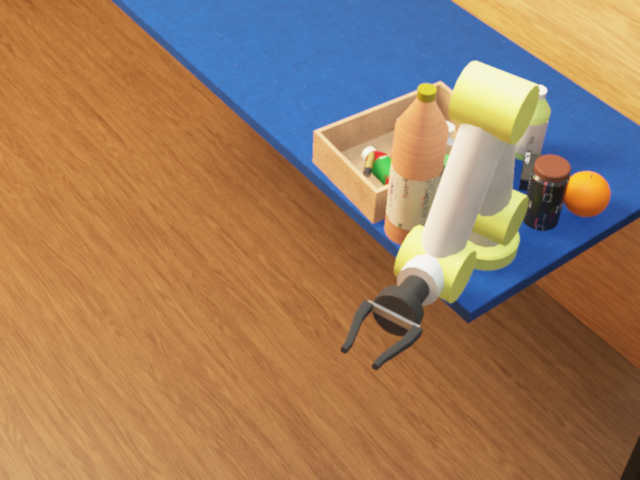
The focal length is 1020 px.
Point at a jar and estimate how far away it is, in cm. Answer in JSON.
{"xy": [547, 192], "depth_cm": 176.7}
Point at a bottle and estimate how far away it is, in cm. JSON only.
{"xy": [415, 164], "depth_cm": 166.8}
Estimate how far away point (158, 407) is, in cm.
233.9
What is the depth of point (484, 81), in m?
1.467
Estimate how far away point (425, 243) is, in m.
1.614
